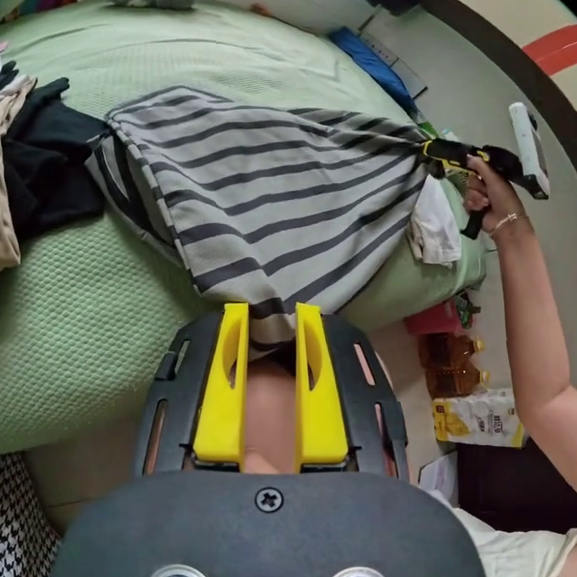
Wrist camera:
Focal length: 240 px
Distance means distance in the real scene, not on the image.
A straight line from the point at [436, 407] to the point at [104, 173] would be 1.679 m long.
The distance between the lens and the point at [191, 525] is 0.033 m.
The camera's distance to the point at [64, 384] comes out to 0.152 m.
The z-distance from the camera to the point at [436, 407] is 1.167 m.
